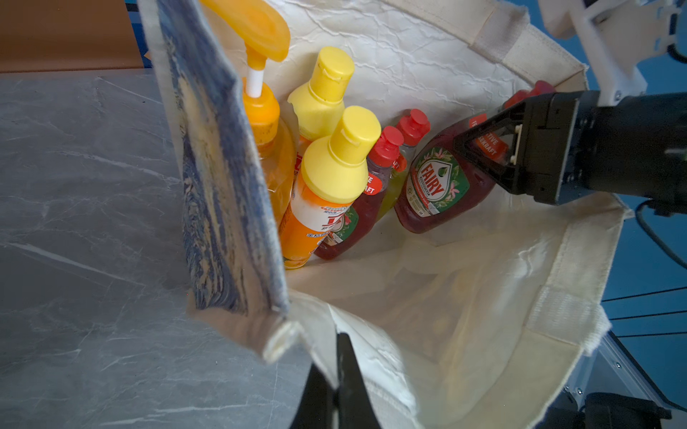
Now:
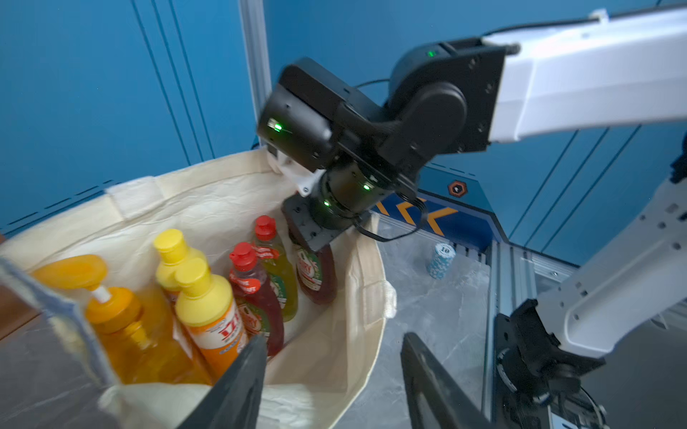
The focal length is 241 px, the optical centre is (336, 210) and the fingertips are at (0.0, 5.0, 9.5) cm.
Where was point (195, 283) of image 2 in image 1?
[361, 144]
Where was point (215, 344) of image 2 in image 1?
[312, 224]
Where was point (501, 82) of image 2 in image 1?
out of view
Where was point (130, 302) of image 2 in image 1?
[276, 118]
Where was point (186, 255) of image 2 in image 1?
[340, 99]
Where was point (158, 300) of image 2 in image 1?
[288, 133]
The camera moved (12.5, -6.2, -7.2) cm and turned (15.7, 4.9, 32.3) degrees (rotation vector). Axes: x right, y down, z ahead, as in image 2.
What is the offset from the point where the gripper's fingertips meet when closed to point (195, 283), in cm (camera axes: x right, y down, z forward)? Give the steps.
Same point in image 1: (361, 144)
Lens distortion: small
With the camera's turn undone = (361, 144) rotated by (-15.7, -4.9, -32.3) degrees = (321, 211)
Disparity in x = 321 − 195 = 126 px
Pixels from centre = 321 − 336 = -15 px
Depth = (focal length × move right − pixels from centre × move ahead) ÷ disparity = (241 × 12.5 − (-15) × (-7.2)) ÷ 126 = (3012.5 − 108) ÷ 126 = 2904.5 ÷ 126 = 23.1 cm
Right of the camera ≈ -13.6 cm
Down from the camera ≈ 6.5 cm
From the fingertips = (right, down, depth) − fingertips = (-13.6, 6.5, 23.1) − (0.0, 5.0, 9.5) = (-13.6, 1.5, 13.6) cm
If I closed now, would that point be between the fingertips? no
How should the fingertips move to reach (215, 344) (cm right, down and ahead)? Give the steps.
Same point in image 1: (312, 224)
Lens distortion: small
With the camera's turn undone = (312, 224) rotated by (-15.7, -4.9, -32.3) degrees = (321, 308)
Disparity in x = 321 − 215 = 106 px
Pixels from centre = 321 − 336 = -15 px
Depth = (focal length × move right − pixels from centre × move ahead) ÷ disparity = (241 × 12.5 − (-15) × (-7.2)) ÷ 106 = (3012.5 − 108) ÷ 106 = 2904.5 ÷ 106 = 27.4 cm
Right of the camera ≈ -13.7 cm
Down from the camera ≈ 14.3 cm
From the fingertips = (right, down, depth) − fingertips = (-13.7, 14.3, 27.4) − (0.0, 5.0, 9.5) = (-13.7, 9.3, 17.9) cm
If I closed now, would that point be between the fingertips? no
